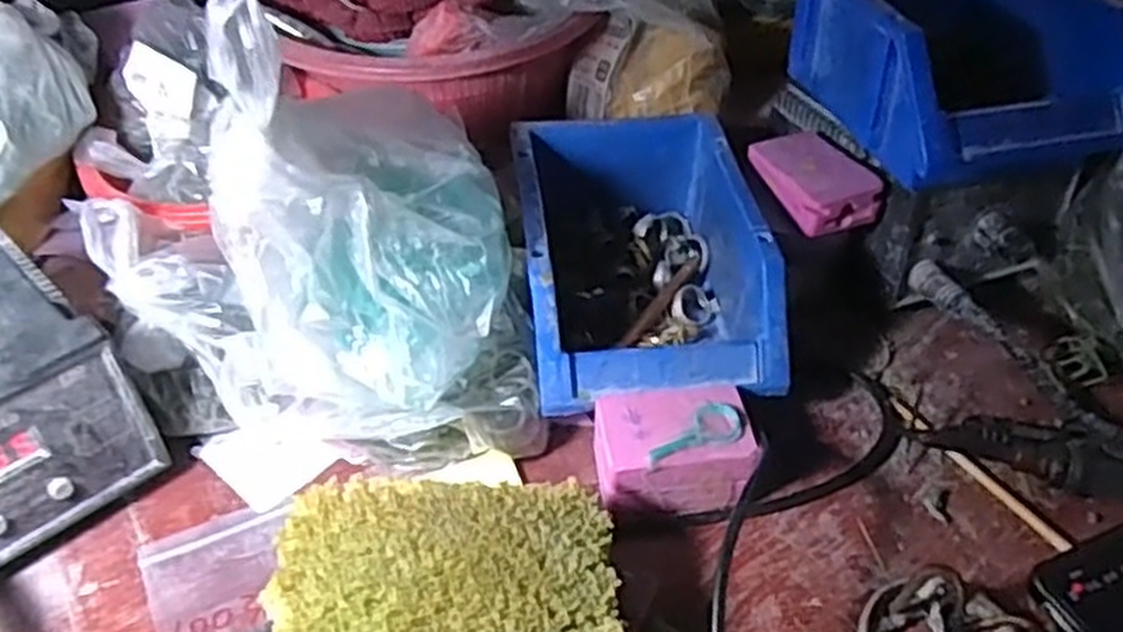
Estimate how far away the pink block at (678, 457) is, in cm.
43.5
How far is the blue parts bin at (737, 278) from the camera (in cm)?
50.7
